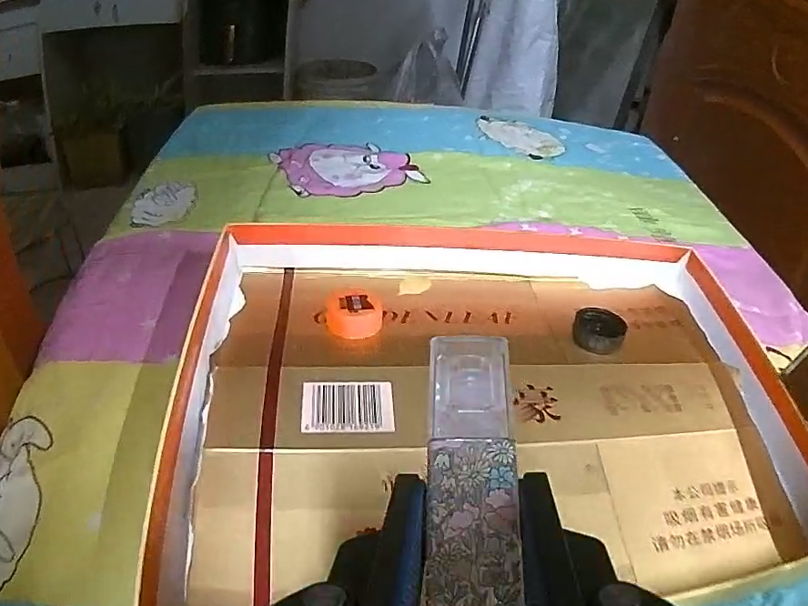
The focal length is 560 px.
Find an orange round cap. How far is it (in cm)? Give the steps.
Pixel: (350, 314)
Edges: (323, 316), (384, 316)
Size in pixels = 384 - 323 = 61 px
True size: about 3.2 cm
Depth = focal length * true size / size in pixels = 560 * 3.2 / 61 = 29.4 cm
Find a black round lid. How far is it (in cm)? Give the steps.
Pixel: (600, 329)
Edges: (571, 325), (625, 337)
Size in pixels = sqrt((625 - 571)^2 + (337 - 325)^2) = 55 px
True size: about 3.1 cm
Depth = focal length * true size / size in pixels = 560 * 3.1 / 55 = 31.6 cm
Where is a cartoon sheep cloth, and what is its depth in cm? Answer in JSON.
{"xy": [345, 164], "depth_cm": 44.4}
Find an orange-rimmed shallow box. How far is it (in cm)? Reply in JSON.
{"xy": [453, 238], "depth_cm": 32.8}
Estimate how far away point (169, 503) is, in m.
0.182
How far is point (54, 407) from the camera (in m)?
0.215
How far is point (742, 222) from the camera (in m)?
0.846
